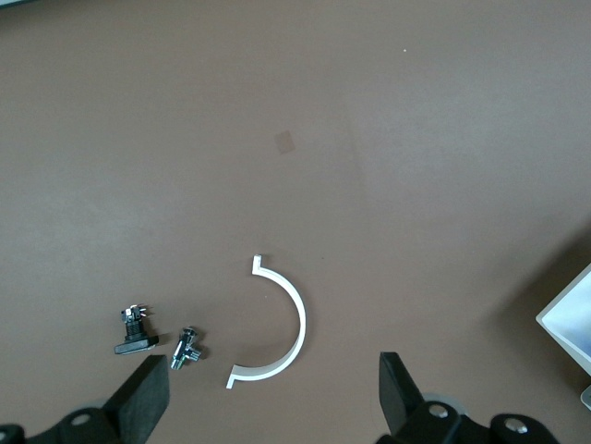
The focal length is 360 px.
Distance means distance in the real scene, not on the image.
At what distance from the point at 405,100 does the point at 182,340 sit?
0.47 m

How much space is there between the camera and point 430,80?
0.50 metres

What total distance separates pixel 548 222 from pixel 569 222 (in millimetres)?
30

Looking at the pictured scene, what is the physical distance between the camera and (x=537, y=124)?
0.51 metres

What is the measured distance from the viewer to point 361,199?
51.3 cm

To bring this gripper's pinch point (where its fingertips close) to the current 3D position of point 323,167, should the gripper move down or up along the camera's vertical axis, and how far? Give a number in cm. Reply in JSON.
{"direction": "up", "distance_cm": 14.5}

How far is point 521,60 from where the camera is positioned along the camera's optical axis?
1.644 feet

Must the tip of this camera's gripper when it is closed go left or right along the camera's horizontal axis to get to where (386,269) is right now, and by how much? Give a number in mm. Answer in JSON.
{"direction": "right", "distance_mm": 138}

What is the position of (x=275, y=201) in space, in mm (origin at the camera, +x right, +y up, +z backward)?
(-33, 36, -515)

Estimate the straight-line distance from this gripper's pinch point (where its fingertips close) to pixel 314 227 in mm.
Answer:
359

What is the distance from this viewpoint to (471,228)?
0.51 metres

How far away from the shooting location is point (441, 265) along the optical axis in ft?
1.69

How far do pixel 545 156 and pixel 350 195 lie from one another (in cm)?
28.3

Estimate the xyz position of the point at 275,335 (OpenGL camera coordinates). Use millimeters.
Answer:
(-33, -160, -524)

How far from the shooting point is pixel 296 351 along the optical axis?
51.0 centimetres

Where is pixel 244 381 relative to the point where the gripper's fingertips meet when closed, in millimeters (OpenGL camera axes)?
(-70, -167, -363)

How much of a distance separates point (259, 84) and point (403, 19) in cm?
22.1

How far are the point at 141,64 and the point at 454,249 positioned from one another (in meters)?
0.52

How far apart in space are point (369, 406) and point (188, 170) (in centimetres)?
43.5

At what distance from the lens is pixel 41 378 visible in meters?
0.53

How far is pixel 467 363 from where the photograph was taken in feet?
1.71

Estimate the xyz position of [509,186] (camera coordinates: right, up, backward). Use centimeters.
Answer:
(30.2, 5.7, -50.9)
